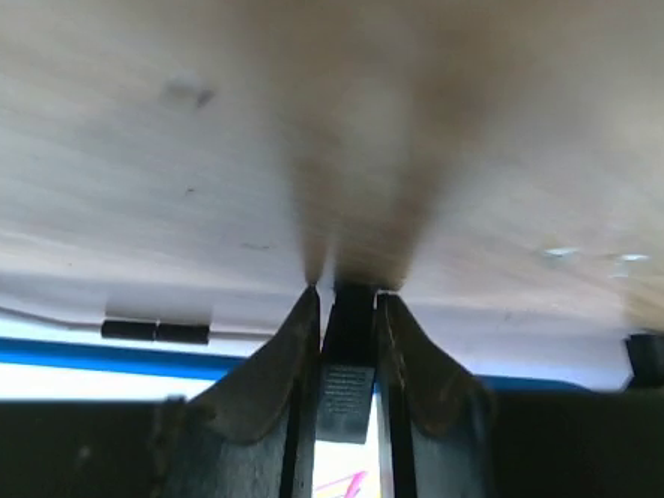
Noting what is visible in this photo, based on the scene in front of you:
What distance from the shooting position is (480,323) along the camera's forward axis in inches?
7.62

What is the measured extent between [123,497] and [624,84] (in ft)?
0.138

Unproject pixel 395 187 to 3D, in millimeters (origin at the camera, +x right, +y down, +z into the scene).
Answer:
(8, -7, 71)

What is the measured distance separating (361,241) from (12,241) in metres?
0.068

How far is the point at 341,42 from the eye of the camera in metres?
0.039

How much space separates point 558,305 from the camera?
155 millimetres

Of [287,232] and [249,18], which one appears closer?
[249,18]

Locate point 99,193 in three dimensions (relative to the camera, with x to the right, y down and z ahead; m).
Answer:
(-0.031, -0.008, 0.081)

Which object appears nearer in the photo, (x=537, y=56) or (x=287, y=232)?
(x=537, y=56)

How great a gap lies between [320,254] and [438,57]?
7.4cm

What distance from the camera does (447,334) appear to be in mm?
220

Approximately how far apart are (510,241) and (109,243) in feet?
0.244

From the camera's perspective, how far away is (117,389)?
0.792 feet

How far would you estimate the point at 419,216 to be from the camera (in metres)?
0.082

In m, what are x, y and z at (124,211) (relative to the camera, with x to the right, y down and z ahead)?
(-0.031, -0.006, 0.090)

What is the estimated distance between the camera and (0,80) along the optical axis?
0.155ft

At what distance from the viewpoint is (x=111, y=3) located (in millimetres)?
36

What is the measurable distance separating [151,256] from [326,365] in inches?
1.76

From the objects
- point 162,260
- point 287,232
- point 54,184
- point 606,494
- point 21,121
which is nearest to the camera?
point 606,494

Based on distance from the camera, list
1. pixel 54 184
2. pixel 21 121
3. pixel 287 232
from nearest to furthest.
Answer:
pixel 21 121 → pixel 54 184 → pixel 287 232

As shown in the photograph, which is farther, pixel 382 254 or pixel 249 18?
pixel 382 254

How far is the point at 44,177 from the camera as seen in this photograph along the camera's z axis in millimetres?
73
